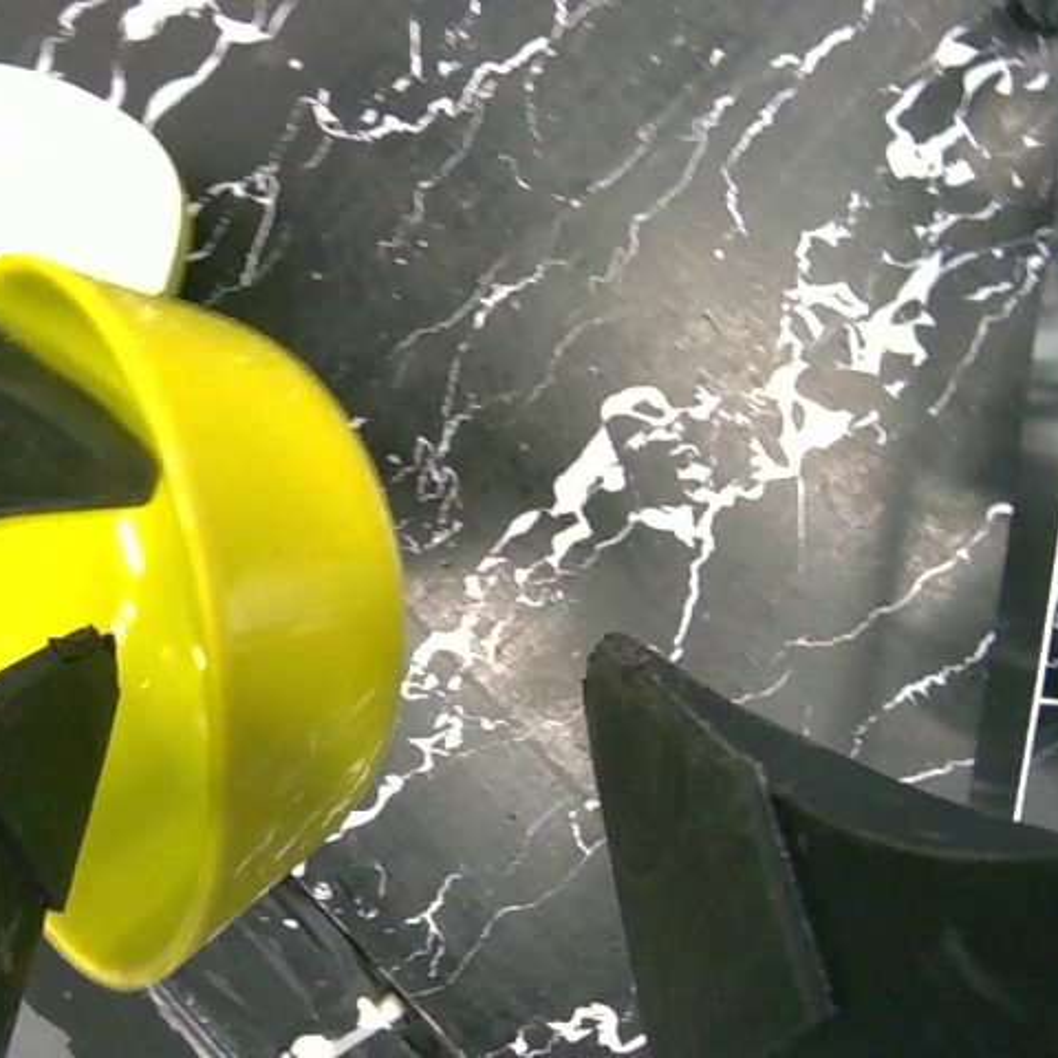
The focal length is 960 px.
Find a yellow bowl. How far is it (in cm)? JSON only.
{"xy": [232, 578], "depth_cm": 11.3}
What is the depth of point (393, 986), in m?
0.358
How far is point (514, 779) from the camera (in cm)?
33.3
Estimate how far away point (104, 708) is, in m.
0.140
